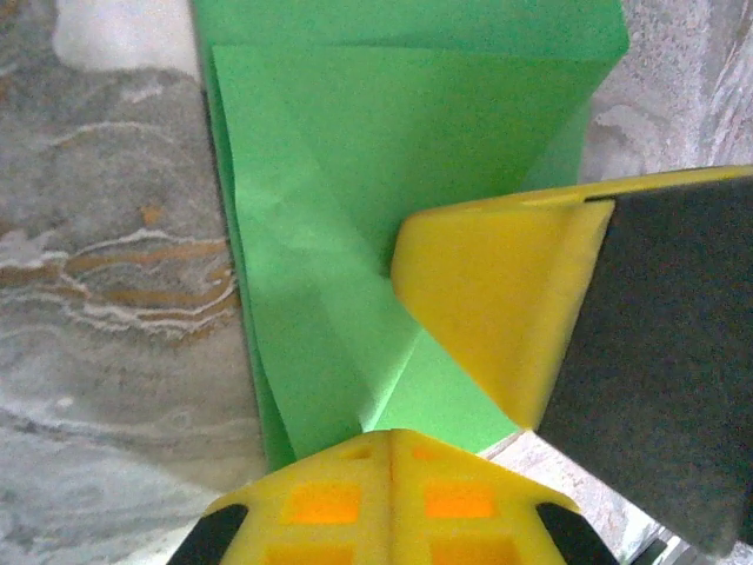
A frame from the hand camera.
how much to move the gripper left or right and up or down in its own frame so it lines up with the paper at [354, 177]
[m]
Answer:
left: 0.006 m, then up: 0.054 m
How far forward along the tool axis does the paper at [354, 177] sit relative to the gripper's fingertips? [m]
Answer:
0.012 m
